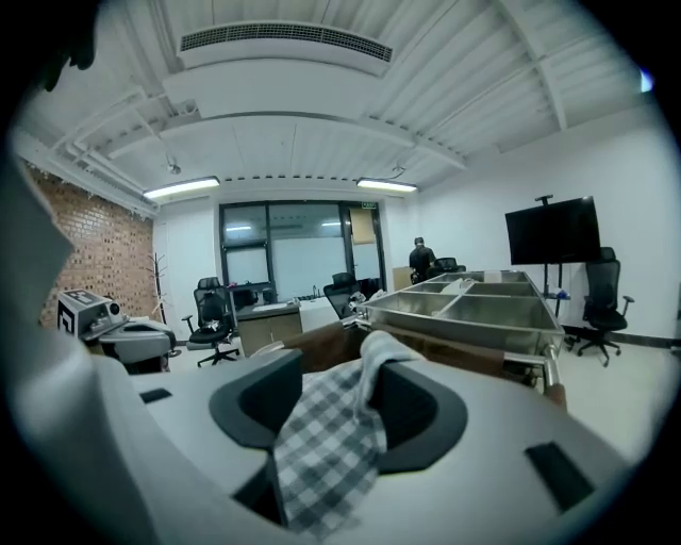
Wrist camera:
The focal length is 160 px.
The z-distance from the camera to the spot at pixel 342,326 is 38 centimetres.
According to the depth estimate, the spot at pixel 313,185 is 277 centimetres from the camera.
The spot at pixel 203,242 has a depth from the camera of 225 centimetres.
